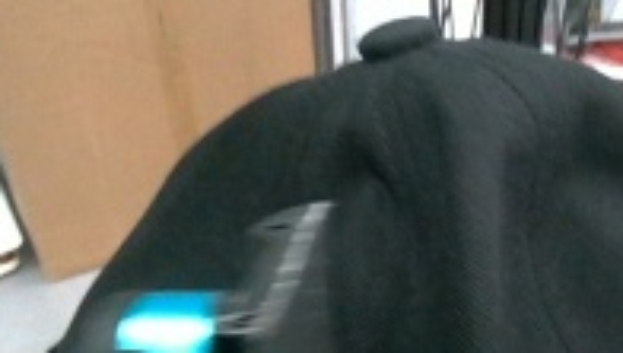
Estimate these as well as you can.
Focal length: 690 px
Along the viewing direction, how far away is pixel 106,119 (feet)? Tell me briefly.
Answer: Judging by eye, pixel 106,119 is 6 feet from the camera.
what is distance of pixel 532,36 to the camera
Use feet. Tell me briefly.
Answer: The distance between the lens and pixel 532,36 is 4 feet.
what's the real distance pixel 106,119 to pixel 611,30
Use feet. Tell me briefly.
Answer: The distance separating pixel 106,119 and pixel 611,30 is roughly 6 feet.
how far away is pixel 611,30 from the camera in this shot
Use feet. Tell me briefly.
Answer: Along the camera's viewing axis, pixel 611,30 is 9 feet out.
Give me the depth of pixel 122,173. Use feet. Answer in a sentence.
Answer: From where the picture was taken, pixel 122,173 is about 6 feet away.
What distance is there between pixel 532,36 and pixel 84,71 (feet)? Answer in a sentence.
Answer: Measured point to point, pixel 532,36 and pixel 84,71 are 3 feet apart.
How much distance separates the camera from pixel 119,100 (feet)? Tell me briefly.
Answer: The distance from the camera to pixel 119,100 is 6 feet.
What's the distance to pixel 84,71 from the camera position (feet)? Tell me briefly.
Answer: Pixel 84,71 has a depth from the camera of 6 feet.
